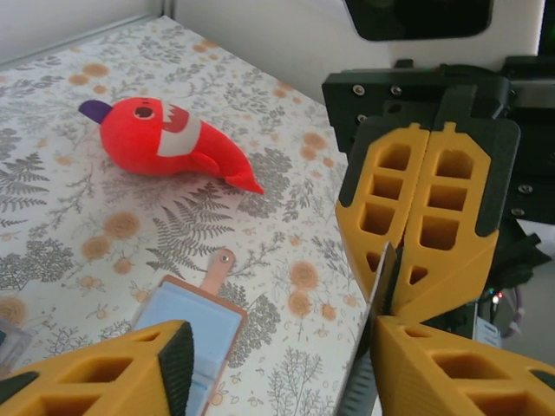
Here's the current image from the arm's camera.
1. Toward the plush toy at (169, 144): does the credit card at (368, 381) go closer to the camera or farther from the camera?
farther
2. In the image, is the plush toy at (169, 144) down or up with respect to the card holder at (205, 325)?
up
3. Which way do we move the credit card at (368, 381) to line it up with the gripper, right or left in the photo?
left
4. In this image, should the gripper shift left or right to narrow the gap between itself and the card holder at (205, 325)?
left
5. Hey, can you tell whether the gripper is left or right of the plush toy at (169, 144) in this picture?
right
6. Would a robot that picked up the credit card at (368, 381) and carried it to the card holder at (205, 325) need to move it farther from the camera or closer to the camera?
farther
7. Toward the credit card at (368, 381) in the image: is the plush toy at (169, 144) moved up or down?
down
